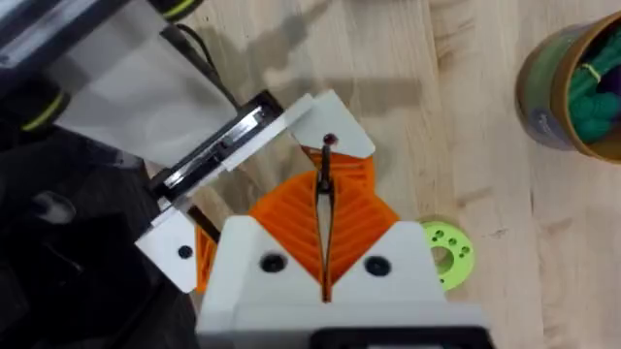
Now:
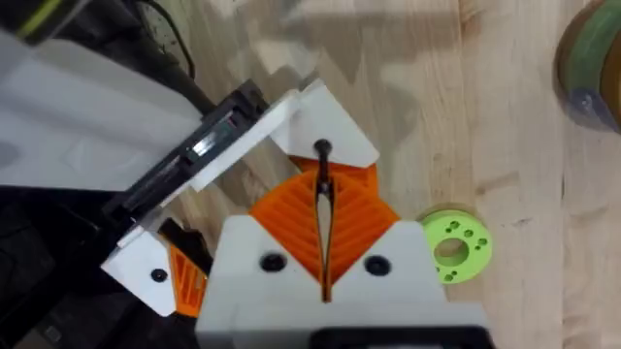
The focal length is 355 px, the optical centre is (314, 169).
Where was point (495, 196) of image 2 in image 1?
[474, 208]
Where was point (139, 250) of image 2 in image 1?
[169, 229]
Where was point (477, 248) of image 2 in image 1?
[461, 256]
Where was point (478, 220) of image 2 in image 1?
[461, 230]
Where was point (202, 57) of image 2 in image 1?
hidden
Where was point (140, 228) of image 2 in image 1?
[172, 208]
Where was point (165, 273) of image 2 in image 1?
[191, 250]
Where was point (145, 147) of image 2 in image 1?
[194, 131]
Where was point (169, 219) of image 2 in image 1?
[194, 206]
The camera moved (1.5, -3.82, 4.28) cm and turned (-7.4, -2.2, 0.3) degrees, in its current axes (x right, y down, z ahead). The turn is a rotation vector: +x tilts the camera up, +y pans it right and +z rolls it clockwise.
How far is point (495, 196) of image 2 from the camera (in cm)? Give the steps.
Match in image 1: (474, 208)
Lens distortion: small
With the camera's turn undone = (474, 208) rotated by (7.4, 2.2, -0.3) degrees = (490, 161)
Parallax in y = 161 - 196 = -35 px
Pixels from centre = 161 - 169 = -8 px
Depth = (focal length * move down - pixels from centre * move ahead) / parallax = (355 * (-3.82) - (-8) * 4.28) / (-35) = (-1356.1 - (-34.24)) / (-35) = -1321.86 / (-35) = 37.8 cm
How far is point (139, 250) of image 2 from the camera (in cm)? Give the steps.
Match in image 1: (169, 229)
Lens distortion: small
With the camera's turn undone = (169, 229) rotated by (7.4, 2.2, -0.3) degrees = (187, 183)
Parallax in y = 183 - 250 = -67 px
Pixels from centre = 183 - 169 = 14 px
Depth = (focal length * move down - pixels from centre * move ahead) / parallax = (355 * (-3.82) - 14 * 4.28) / (-67) = (-1356.1 - 59.92) / (-67) = -1416.02 / (-67) = 21.1 cm
